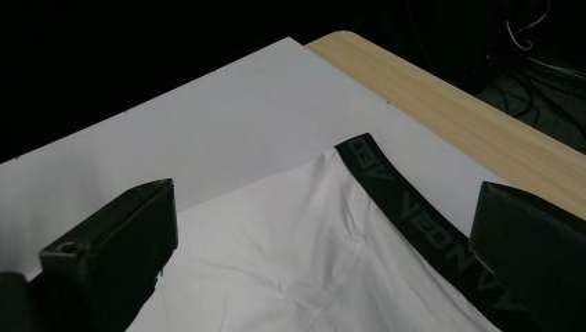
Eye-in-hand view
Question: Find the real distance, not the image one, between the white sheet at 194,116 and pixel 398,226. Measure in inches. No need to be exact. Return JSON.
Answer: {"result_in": 10}

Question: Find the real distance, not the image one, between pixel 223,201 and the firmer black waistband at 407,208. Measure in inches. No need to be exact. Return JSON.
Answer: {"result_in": 6}

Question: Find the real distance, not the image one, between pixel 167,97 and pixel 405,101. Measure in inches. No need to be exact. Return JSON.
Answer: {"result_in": 12}

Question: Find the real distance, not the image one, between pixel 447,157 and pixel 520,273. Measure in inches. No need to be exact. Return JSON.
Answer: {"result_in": 9}

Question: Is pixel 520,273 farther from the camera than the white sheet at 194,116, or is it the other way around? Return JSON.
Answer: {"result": "white sheet at 194,116"}

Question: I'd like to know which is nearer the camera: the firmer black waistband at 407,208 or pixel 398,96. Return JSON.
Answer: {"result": "firmer black waistband at 407,208"}

